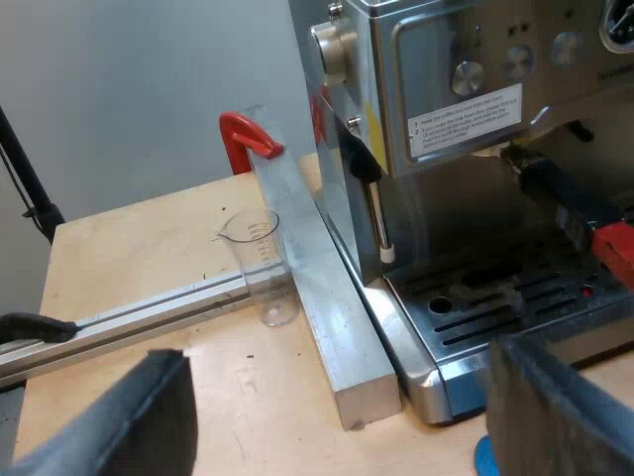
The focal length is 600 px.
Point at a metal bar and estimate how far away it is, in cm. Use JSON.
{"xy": [317, 268], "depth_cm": 58.2}
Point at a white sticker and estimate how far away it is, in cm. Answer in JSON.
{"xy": [466, 119], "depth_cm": 34.7}
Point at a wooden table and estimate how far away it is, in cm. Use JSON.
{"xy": [129, 248], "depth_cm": 75.4}
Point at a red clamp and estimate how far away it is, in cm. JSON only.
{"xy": [243, 139], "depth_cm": 81.0}
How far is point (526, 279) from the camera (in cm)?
51.2
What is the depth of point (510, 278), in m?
0.516
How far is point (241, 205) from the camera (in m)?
0.786
